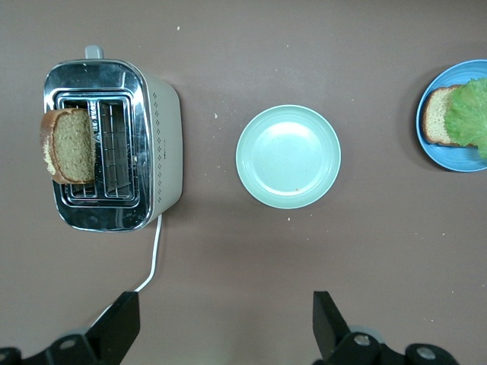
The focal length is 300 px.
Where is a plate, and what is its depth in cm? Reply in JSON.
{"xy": [288, 156], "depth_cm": 57.9}
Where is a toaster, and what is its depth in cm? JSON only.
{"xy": [132, 106], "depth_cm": 40.8}
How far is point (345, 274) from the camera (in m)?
0.620
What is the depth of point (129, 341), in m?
0.137
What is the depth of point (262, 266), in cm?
62.8
